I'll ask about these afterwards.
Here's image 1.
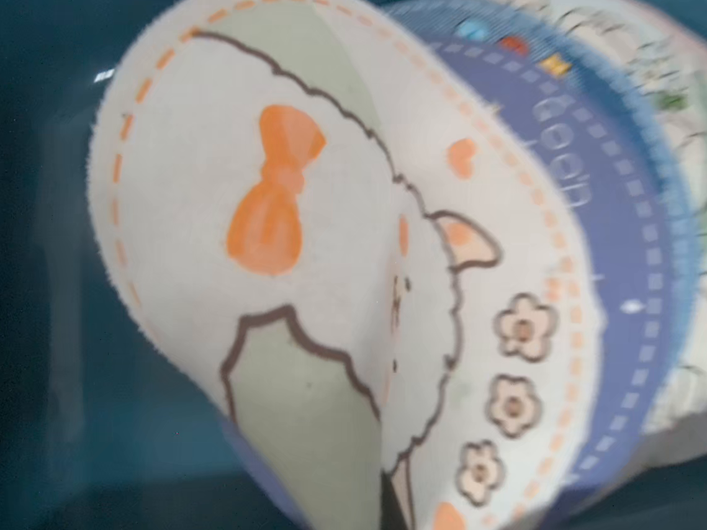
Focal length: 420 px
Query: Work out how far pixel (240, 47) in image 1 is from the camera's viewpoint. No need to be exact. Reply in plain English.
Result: Roughly 10 cm.
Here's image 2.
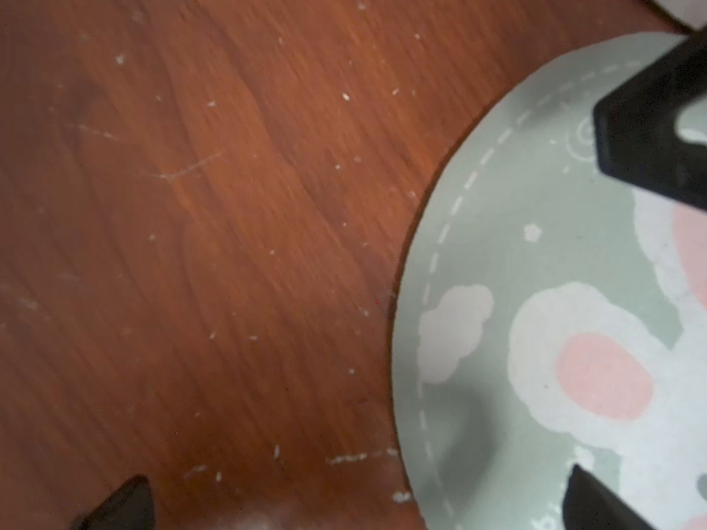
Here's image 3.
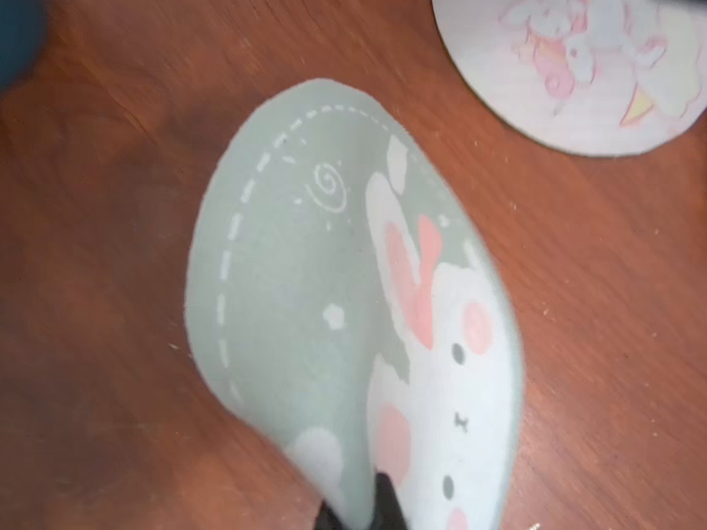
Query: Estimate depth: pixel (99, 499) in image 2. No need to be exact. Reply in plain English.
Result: Depth: 10 cm.
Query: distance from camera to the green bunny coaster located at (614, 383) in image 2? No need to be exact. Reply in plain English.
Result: Around 12 cm.
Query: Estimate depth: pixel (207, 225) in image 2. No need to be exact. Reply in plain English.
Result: 11 cm or so.
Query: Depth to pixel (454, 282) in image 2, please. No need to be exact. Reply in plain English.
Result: Roughly 12 cm from the viewpoint.
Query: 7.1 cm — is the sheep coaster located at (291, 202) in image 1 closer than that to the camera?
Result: No.
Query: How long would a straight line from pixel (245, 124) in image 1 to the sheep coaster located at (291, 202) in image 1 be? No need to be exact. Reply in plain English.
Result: 2 cm
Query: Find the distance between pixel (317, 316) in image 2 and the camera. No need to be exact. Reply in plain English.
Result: The camera is 11 cm from pixel (317, 316) in image 2.
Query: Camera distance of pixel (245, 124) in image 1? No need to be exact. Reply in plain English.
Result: I'd say 10 cm.
